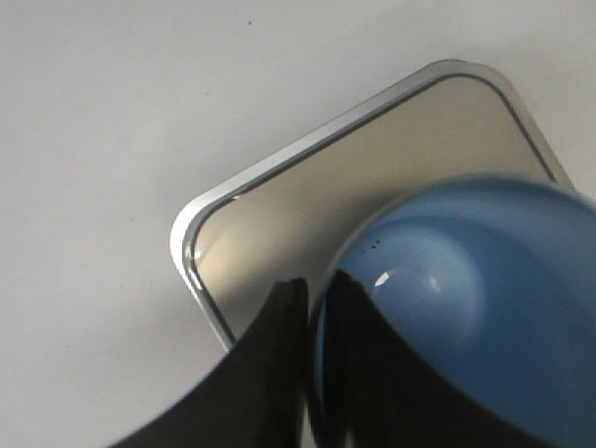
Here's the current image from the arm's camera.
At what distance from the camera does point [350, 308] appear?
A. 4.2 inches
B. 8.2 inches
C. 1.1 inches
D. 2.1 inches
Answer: A
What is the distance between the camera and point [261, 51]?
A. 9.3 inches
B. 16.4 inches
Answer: A
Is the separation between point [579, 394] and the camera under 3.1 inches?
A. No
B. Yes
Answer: A
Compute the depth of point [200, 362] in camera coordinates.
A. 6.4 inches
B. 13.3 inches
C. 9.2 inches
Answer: C
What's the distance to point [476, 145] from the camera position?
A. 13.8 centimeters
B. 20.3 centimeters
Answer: B
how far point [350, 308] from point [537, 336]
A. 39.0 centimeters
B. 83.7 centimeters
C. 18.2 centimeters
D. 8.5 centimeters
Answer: D
